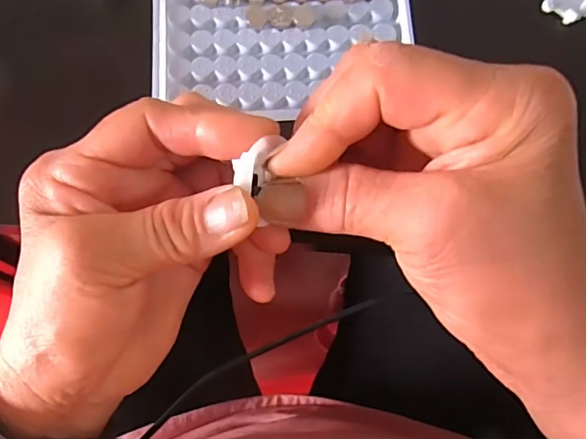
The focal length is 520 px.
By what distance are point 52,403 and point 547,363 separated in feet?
0.57

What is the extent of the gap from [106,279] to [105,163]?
44 millimetres

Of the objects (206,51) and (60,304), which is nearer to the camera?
(60,304)

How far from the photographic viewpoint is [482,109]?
0.16 metres

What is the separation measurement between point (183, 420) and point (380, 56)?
0.926ft

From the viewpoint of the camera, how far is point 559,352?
0.17m

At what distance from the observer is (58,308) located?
0.554ft

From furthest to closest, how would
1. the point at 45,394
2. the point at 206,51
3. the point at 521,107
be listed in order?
the point at 206,51
the point at 45,394
the point at 521,107

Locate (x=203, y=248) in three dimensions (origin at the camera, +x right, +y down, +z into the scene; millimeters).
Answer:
(-31, 10, 178)

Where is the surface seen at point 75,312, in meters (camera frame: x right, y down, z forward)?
(-0.074, 0.031, 0.167)

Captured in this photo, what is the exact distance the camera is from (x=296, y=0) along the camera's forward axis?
11.04 inches

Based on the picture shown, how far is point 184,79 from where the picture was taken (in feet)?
0.87

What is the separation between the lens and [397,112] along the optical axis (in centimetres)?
16.5

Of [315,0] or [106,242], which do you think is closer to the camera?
[106,242]

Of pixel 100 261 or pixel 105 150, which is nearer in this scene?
pixel 100 261

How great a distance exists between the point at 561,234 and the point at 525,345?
3.6cm

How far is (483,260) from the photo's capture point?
158 millimetres

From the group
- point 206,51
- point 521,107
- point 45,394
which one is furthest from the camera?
point 206,51

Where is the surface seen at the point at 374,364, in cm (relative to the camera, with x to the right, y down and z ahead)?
(6.0, 11.0, 39.5)

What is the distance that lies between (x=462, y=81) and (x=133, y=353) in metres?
0.15

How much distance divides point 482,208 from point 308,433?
20.7 centimetres

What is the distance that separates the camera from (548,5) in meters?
0.30

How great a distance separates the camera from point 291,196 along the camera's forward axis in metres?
0.19
